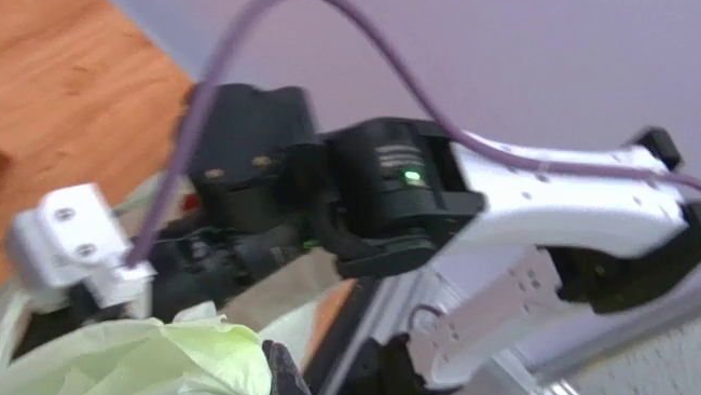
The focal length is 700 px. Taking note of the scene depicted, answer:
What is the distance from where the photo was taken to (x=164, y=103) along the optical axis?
0.91 m

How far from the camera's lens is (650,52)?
831mm

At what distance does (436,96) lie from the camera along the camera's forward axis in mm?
921

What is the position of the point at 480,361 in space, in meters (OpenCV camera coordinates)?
(0.123, 0.159, 0.684)

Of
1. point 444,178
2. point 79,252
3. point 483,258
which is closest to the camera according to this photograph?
point 79,252

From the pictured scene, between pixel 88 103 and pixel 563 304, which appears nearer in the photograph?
pixel 563 304

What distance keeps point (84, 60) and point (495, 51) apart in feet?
1.64

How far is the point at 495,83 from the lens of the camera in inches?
35.17

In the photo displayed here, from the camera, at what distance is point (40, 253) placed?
0.29 metres

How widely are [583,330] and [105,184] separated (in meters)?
0.69

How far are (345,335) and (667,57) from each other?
48.0cm

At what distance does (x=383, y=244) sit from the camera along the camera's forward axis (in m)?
0.38

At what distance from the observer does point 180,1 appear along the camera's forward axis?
95.6 cm

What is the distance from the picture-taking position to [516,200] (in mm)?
422

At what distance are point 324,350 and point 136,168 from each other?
1.031ft

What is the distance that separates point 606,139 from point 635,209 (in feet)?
1.44

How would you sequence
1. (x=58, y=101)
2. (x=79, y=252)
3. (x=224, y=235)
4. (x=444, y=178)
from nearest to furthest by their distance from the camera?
(x=79, y=252) → (x=224, y=235) → (x=444, y=178) → (x=58, y=101)

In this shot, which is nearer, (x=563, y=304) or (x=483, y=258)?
(x=563, y=304)

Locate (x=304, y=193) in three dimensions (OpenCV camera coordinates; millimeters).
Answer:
(-25, -1, 363)

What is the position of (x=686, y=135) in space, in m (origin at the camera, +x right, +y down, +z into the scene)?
(0.379, -0.067, 0.861)

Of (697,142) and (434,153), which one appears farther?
(697,142)

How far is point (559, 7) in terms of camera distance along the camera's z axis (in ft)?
2.74

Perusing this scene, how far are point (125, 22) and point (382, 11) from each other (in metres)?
0.35
